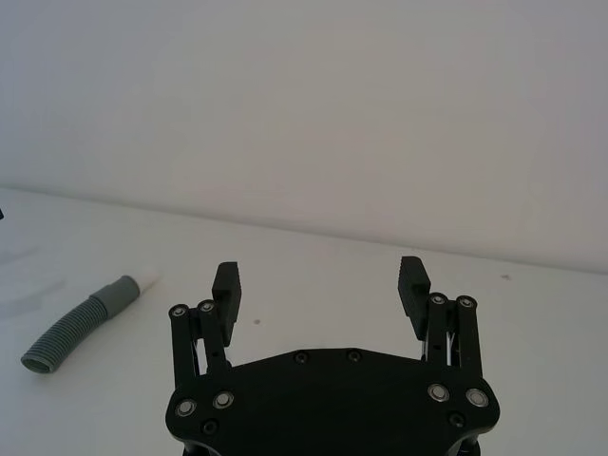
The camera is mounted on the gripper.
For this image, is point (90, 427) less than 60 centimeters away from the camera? Yes
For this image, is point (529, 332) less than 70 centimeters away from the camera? Yes
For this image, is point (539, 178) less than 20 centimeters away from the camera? No
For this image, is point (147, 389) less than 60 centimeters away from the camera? Yes
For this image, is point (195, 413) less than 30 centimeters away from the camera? Yes
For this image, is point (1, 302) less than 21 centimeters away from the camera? No
